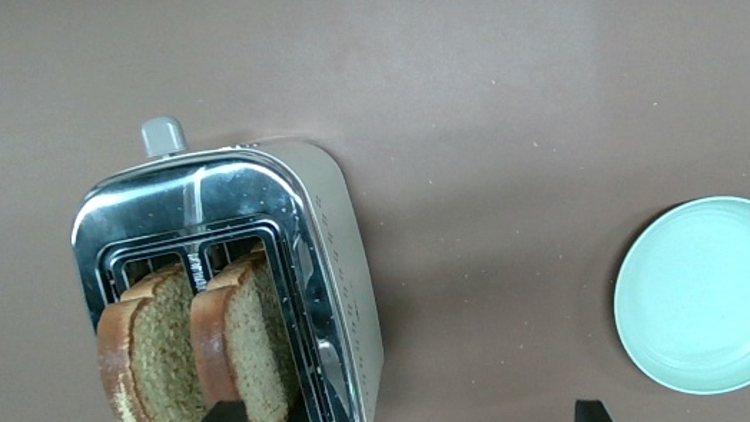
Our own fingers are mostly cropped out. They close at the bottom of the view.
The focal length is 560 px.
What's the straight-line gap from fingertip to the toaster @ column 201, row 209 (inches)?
Distance is 9.0 in.
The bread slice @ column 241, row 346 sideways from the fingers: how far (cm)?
Best guess: 11.2 cm left.
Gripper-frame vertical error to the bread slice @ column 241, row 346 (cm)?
Move 3.7 cm down.
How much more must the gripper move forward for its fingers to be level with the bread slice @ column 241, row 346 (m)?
Around 0.157 m forward.
